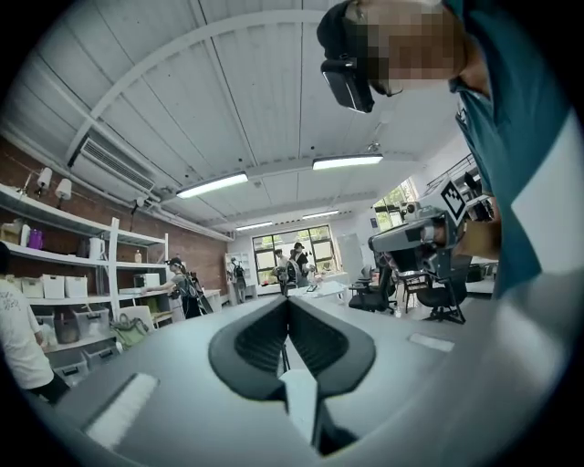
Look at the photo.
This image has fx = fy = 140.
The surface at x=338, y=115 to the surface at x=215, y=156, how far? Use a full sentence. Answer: The distance separating the surface at x=338, y=115 and the surface at x=215, y=156 is roughly 1.80 metres.
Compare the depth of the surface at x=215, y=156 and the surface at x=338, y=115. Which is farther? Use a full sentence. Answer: In terms of distance to the camera, between the surface at x=215, y=156 and the surface at x=338, y=115 the larger belongs to the surface at x=215, y=156.
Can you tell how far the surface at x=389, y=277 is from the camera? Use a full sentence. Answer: Relative to the camera, the surface at x=389, y=277 sits at a depth of 1.66 metres.
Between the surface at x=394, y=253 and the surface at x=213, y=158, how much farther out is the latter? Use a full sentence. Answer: The camera's distance to the surface at x=213, y=158 is greater than its distance to the surface at x=394, y=253 by 1.57 metres.
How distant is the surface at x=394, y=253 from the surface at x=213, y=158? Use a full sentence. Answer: The distance separating the surface at x=213, y=158 and the surface at x=394, y=253 is roughly 2.34 metres.
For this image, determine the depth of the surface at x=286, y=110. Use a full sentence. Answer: The camera sees the surface at x=286, y=110 at a depth of 1.30 metres.
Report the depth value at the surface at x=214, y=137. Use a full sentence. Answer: From the lens, the surface at x=214, y=137 is about 1.43 metres away.
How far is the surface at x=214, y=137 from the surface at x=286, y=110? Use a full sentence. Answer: The Euclidean distance from the surface at x=214, y=137 to the surface at x=286, y=110 measures 0.95 metres.
